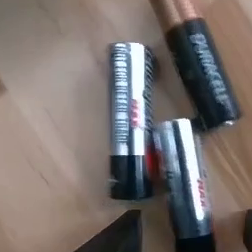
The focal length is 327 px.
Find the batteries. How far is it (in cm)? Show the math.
Position in the image: (183, 191)
Endpoints: (168, 201), (207, 194)
Span in pixels = √((207 - 168)² + (201 - 194)²) = 40 px
True span ≈ 1.3 cm
Depth = focal length × true span / span in pixels = 327 × 1.3 / 40 = 10.6 cm
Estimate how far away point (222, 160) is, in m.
0.111
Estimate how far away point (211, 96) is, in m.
0.099
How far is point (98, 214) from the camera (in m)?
0.116
